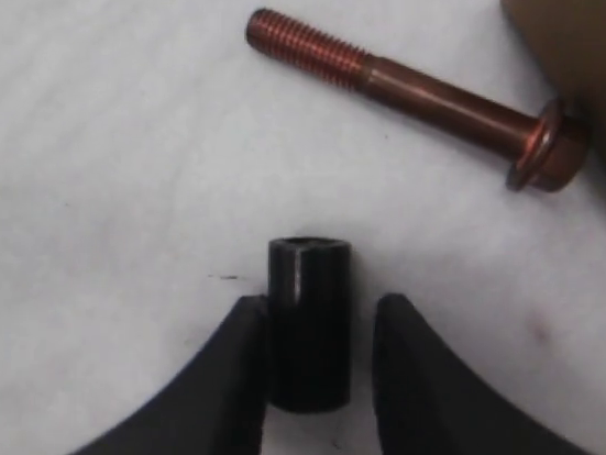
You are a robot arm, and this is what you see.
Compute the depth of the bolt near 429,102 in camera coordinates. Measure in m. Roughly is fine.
Roughly 0.11 metres.

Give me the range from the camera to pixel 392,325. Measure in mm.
Looks like 103 millimetres.

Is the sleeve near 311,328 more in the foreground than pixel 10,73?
yes

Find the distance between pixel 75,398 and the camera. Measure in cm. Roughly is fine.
Approximately 13 centimetres.

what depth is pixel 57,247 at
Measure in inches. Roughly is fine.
Roughly 5 inches.

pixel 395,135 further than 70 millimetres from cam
yes

